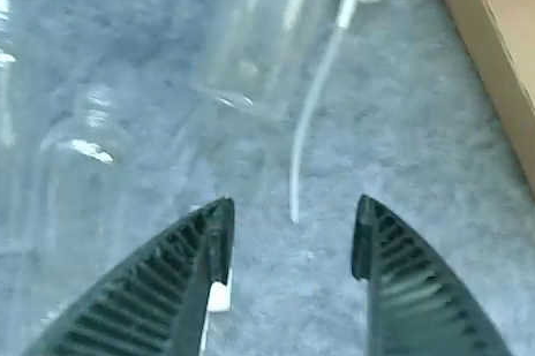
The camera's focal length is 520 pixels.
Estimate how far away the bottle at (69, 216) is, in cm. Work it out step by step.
Actual size ≈ 4.2 cm
Opposite edges: (31, 211), (123, 225)
Apparent size = sqrt((123 - 31)^2 + (225 - 211)^2) = 93 px
Distance from the camera = focal length * actual size / apparent size = 520 * 4.2 / 93 = 23.5 cm
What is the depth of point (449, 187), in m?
0.232
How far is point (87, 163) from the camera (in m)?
0.239
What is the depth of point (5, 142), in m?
0.242
